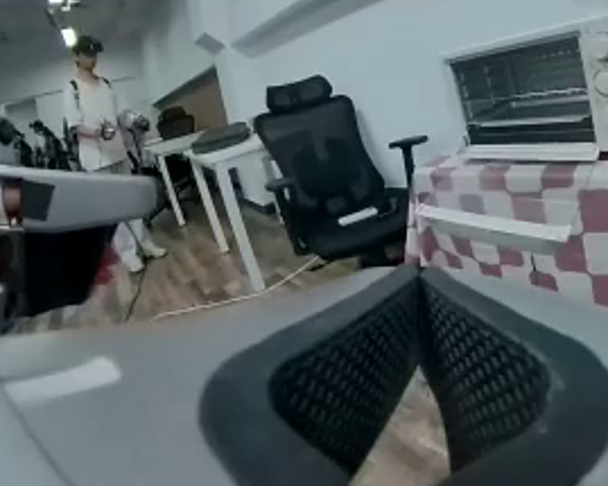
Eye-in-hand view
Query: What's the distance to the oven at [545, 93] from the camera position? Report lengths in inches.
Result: Roughly 26.4 in.
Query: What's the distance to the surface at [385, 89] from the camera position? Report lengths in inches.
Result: Roughly 60.2 in.
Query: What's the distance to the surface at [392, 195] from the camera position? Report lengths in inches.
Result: Roughly 58.1 in.
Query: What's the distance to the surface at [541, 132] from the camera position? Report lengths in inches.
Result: Roughly 22.2 in.
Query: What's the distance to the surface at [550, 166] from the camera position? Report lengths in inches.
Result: Roughly 21.1 in.
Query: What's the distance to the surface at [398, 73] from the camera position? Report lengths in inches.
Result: Roughly 55.4 in.
